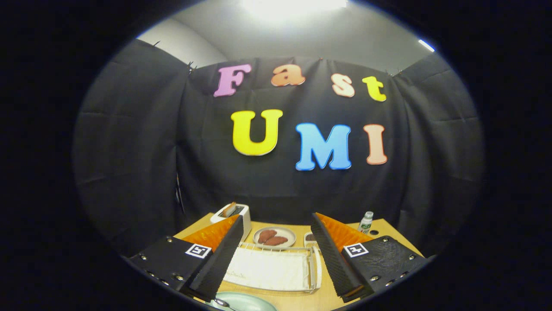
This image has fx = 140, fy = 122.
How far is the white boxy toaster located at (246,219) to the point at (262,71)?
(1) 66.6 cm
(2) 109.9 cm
2
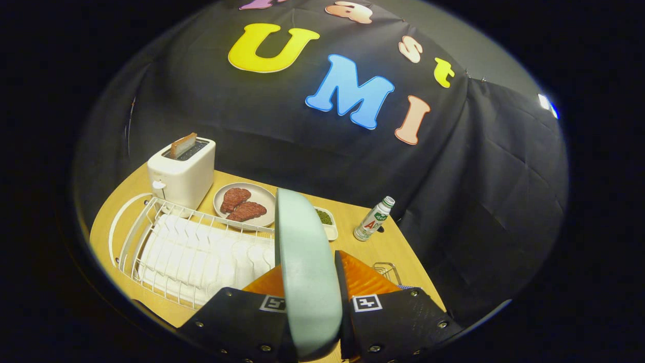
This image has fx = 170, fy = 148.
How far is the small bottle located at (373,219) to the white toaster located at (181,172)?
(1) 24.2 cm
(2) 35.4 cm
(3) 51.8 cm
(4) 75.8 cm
3
